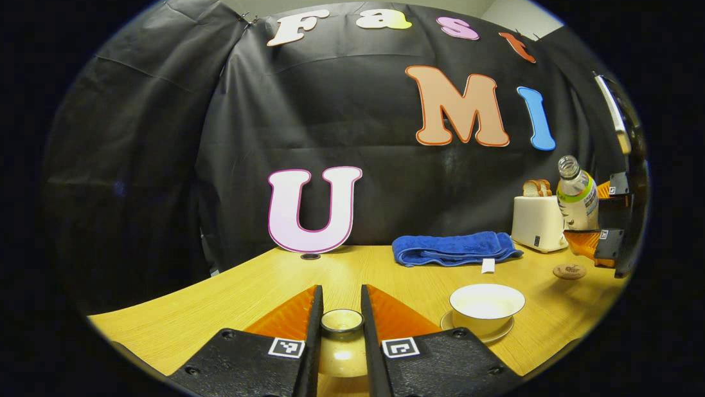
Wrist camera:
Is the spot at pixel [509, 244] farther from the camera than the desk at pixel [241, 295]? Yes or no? Yes.
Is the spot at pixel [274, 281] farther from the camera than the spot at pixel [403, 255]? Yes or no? No.
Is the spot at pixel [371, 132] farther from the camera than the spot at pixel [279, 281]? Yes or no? Yes.
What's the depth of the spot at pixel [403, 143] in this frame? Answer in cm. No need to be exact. 58 cm.
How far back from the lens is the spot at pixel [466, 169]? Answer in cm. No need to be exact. 55 cm.
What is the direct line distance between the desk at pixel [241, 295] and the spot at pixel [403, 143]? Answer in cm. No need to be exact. 58 cm.
